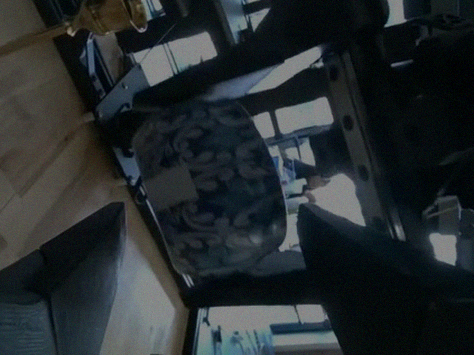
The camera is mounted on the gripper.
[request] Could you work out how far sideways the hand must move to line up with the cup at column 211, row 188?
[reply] Left 0.003 meters.
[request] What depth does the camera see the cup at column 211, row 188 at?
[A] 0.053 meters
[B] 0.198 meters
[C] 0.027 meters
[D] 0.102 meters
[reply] D
